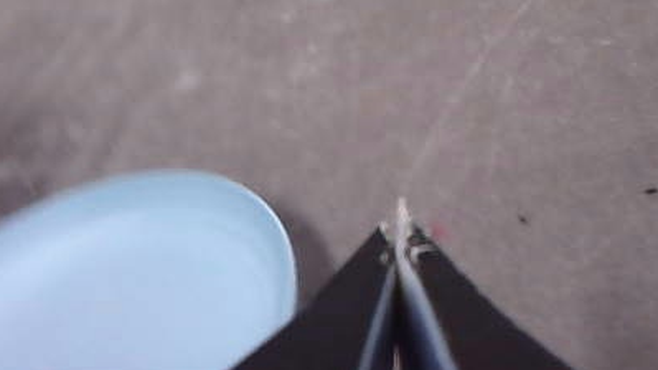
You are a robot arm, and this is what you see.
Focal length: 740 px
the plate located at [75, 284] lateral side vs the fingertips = left
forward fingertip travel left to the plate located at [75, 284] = 16.9 cm
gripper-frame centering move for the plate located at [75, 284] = left 14.6 cm, down 12.7 cm
